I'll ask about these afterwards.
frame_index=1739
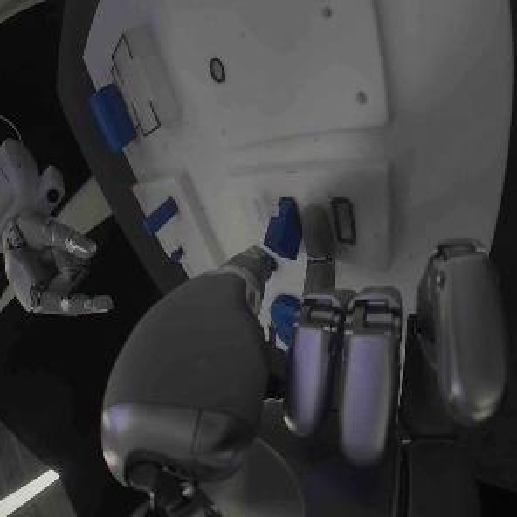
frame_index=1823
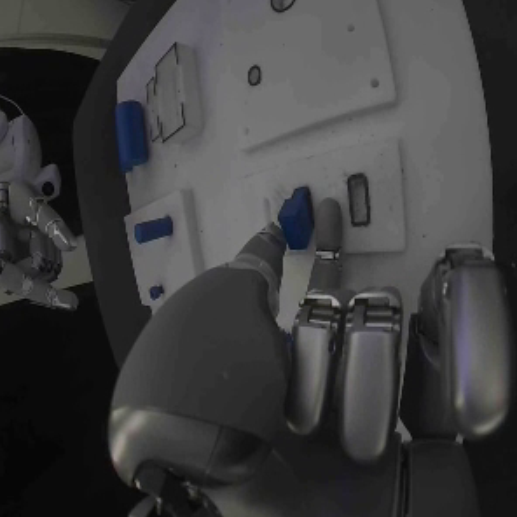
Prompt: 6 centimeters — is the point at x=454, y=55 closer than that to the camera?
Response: nope

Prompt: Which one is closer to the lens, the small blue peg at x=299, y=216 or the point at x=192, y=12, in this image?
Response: small blue peg at x=299, y=216

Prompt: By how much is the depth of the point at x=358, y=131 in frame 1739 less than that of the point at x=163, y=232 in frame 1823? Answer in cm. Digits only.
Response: 12.5

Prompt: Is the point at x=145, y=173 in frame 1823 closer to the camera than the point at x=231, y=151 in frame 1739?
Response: nope

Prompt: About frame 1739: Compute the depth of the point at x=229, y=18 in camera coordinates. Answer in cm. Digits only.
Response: 9.6

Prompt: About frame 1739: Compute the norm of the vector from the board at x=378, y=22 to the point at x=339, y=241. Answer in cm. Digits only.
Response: 9.4

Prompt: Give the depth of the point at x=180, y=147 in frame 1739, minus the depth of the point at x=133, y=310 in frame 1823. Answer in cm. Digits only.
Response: -19.9

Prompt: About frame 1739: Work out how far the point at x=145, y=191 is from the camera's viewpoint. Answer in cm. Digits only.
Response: 27.9

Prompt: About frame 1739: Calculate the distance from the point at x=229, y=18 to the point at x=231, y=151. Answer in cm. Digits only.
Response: 7.6

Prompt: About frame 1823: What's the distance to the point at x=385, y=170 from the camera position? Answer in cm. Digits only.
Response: 11.4

